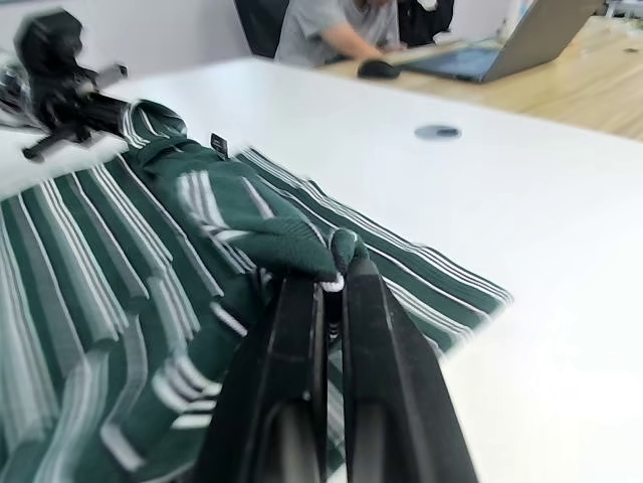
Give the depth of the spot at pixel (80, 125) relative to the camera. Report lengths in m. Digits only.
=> 0.300
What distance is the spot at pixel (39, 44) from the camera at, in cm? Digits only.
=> 26.2
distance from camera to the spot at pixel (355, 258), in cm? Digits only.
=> 8.3
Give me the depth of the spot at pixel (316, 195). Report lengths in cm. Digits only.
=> 30.2
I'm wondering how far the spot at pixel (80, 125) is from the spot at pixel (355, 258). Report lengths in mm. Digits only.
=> 355
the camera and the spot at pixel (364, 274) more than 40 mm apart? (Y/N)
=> Y
